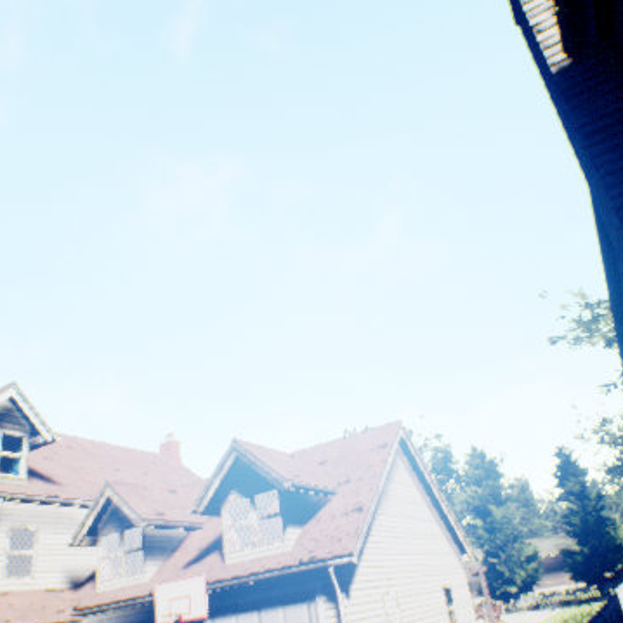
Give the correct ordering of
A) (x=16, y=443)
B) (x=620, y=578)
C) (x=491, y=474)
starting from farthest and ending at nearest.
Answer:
(x=491, y=474) > (x=620, y=578) > (x=16, y=443)

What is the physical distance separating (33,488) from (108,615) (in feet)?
15.9

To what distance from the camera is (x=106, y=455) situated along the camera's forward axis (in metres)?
25.3

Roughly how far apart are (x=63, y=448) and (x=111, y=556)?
800 centimetres

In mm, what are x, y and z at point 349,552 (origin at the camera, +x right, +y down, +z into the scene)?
(909, 5686, 12553)

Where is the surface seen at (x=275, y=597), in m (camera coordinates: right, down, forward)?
(-0.90, 7.22, 13.41)

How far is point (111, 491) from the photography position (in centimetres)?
1711

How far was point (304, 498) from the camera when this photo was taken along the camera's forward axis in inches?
604

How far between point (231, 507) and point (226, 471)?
1343 millimetres

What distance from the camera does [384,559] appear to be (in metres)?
15.0

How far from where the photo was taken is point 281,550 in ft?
45.8

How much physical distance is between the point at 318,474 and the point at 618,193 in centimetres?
1366

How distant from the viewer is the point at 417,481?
1955 cm

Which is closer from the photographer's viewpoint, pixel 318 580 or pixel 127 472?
pixel 318 580

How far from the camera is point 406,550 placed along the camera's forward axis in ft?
54.2

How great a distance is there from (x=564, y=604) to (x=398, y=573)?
3301cm

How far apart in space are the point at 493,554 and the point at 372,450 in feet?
114

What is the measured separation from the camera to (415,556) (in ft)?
55.7

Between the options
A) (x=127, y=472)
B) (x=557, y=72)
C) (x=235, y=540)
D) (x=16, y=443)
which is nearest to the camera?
(x=557, y=72)

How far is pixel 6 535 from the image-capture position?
647 inches

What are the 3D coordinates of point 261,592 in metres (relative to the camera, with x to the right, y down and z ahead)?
(-1.26, 7.18, 13.60)

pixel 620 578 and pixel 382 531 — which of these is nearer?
pixel 382 531

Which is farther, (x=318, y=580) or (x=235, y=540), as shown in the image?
(x=235, y=540)
